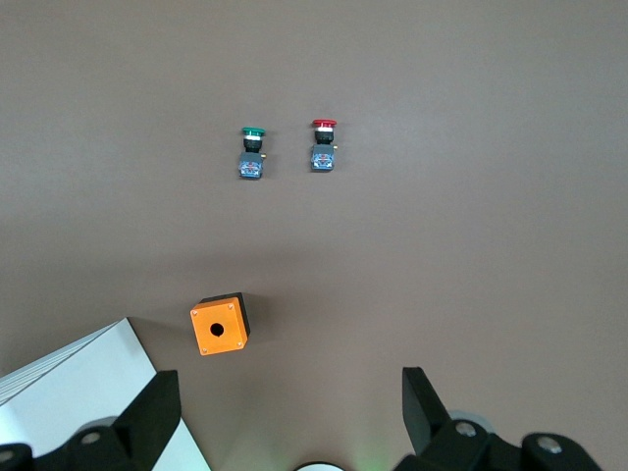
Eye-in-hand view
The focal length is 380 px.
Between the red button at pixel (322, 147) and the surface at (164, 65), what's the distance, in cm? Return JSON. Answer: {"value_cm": 28.9}
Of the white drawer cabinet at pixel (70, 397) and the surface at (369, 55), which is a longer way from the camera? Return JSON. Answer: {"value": "surface at (369, 55)"}
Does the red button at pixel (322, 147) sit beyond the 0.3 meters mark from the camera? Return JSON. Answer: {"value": true}
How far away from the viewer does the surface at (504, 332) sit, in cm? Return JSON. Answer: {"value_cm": 66.1}
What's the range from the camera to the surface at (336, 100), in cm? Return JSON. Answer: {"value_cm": 61.1}
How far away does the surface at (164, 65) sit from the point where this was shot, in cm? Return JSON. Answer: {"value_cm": 60.8}
